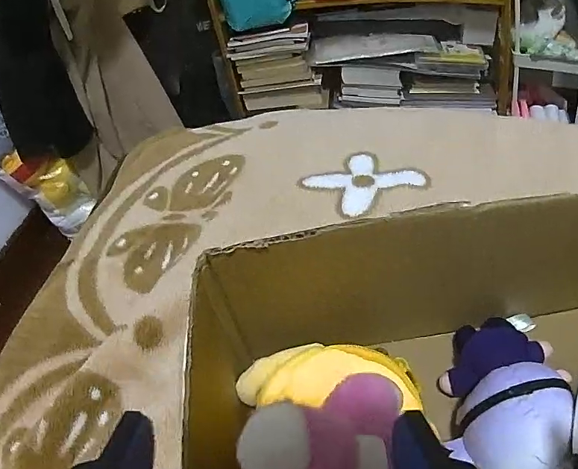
pixel of the cardboard box = [429, 255]
the spot at pixel [341, 206] distance from lens = 38.6 centimetres
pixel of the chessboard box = Can't see any chessboard box
